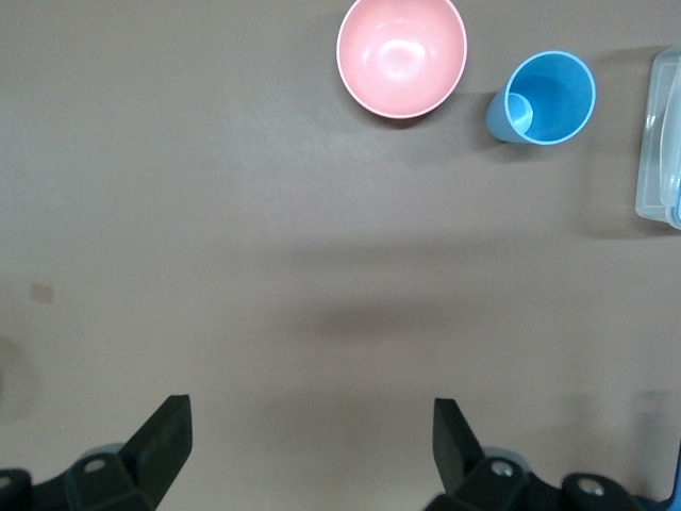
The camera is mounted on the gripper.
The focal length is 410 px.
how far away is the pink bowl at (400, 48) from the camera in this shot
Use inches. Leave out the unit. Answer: 18.1
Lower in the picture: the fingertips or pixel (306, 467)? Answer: pixel (306, 467)
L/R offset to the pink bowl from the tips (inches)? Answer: right 3.1
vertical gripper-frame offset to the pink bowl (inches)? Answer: up 10.1
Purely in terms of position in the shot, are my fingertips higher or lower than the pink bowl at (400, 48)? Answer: lower
